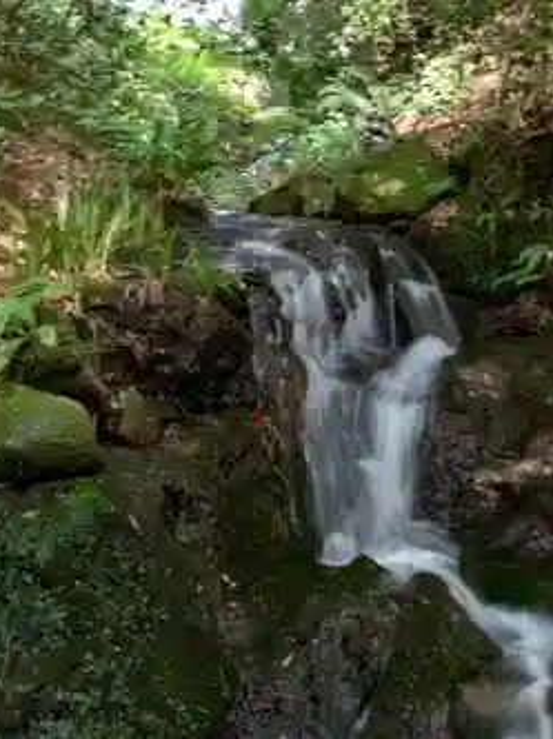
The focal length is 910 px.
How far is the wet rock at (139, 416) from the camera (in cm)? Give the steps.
Opposite edges: (132, 387), (132, 445)
True size ≈ 31.0 cm
Size in pixels = 445 − 387 = 58 px
Distance from the camera = focal length × true size / size in pixels = 910 × 31.0 / 58 = 486.4 cm
